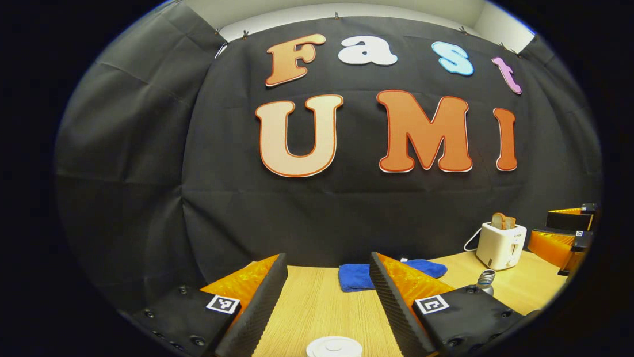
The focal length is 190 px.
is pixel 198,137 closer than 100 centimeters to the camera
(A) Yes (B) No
A
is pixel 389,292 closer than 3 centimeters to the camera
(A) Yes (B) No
B
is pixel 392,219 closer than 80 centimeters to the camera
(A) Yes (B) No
A
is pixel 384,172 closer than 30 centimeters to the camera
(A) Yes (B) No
B
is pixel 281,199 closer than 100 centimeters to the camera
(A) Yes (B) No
A
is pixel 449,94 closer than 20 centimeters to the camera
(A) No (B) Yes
A
